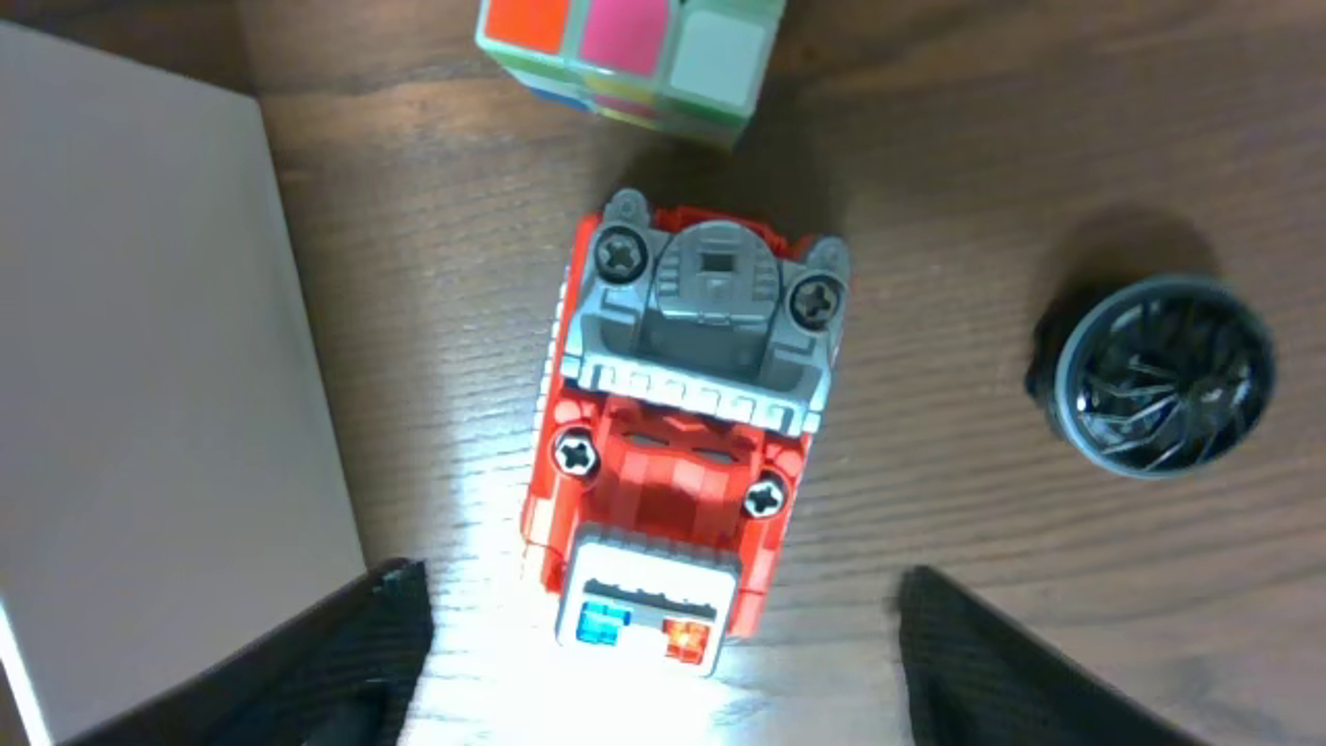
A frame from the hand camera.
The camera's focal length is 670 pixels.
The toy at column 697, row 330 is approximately 5.6 cm in width.
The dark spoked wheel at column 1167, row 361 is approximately 5.2 cm in width.
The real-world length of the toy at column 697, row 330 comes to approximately 8.7 cm.
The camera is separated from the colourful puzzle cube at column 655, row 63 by 12.7 cm.
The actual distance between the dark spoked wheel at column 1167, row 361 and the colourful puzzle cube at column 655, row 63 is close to 14.4 cm.
